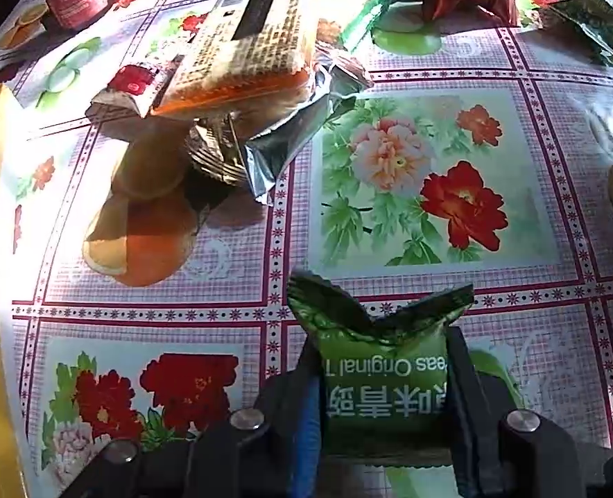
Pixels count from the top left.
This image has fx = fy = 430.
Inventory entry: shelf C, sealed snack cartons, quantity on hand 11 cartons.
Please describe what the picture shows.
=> The picture shows a black gripper grasping a green packet above a table covered with a floral and fruit-patterned cloth, with several other wrapped items lying towards the back.
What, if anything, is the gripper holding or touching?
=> The gripper is holding a small green packet with white lettering between its black fingers.
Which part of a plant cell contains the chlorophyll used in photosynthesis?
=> The chloroplast
depth of the small green snack packet at column 383, row 374
Use a full sentence.
=> In camera coordinates, the small green snack packet at column 383, row 374 has a depth of 0.092m.
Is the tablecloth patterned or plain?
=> The tablecloth is patterned, with printed flowers and fruit set among dark red bands.
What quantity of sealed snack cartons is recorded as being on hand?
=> The recorded quantity on hand is 11 cartons.
I want to know how far the surface at column 123, row 241 is from the camera. Use a full sentence.
=> Looking through the camera, the surface at column 123, row 241 is about 0.184m away.
